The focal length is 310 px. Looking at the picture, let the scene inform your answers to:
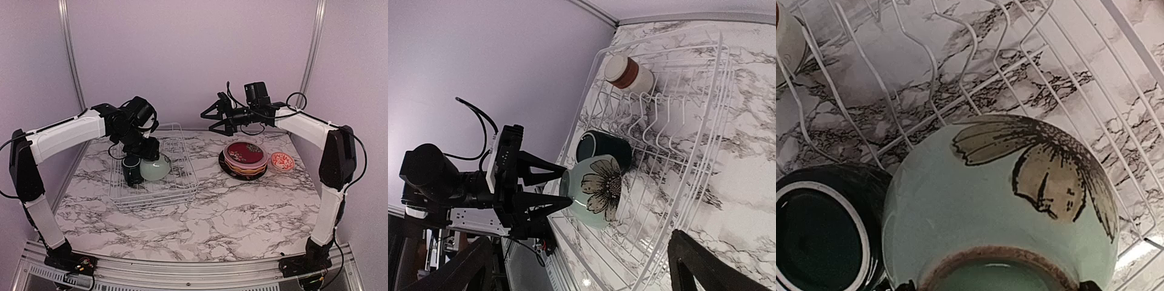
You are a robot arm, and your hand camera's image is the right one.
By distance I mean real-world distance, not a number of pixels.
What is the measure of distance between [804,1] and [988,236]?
0.314m

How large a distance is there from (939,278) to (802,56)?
0.239 m

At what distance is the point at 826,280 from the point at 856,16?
23.6cm

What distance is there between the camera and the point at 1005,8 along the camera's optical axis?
0.272 m

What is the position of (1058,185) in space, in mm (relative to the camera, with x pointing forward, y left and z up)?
(103, -30, -14)

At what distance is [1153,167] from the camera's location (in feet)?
0.870

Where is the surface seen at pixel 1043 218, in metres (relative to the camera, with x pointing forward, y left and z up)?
(0.094, -0.023, -0.023)

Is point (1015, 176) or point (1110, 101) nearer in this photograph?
point (1015, 176)

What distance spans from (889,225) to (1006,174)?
0.174 ft

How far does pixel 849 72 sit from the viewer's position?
268 mm

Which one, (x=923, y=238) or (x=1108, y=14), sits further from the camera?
(x=1108, y=14)

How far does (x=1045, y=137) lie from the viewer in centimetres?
12.3

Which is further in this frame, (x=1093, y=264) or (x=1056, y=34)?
(x=1056, y=34)

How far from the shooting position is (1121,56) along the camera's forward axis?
0.888ft

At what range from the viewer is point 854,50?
0.270 m

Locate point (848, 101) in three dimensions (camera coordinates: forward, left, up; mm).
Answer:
(267, 112, 39)

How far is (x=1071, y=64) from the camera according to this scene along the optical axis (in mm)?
270

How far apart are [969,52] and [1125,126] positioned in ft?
0.526

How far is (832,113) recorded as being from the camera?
0.266m

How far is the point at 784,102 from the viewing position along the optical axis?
0.875 feet

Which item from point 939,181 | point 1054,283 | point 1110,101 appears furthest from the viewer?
point 1110,101

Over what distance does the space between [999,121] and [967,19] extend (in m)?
0.179

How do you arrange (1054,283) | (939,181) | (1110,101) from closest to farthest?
1. (1054,283)
2. (939,181)
3. (1110,101)
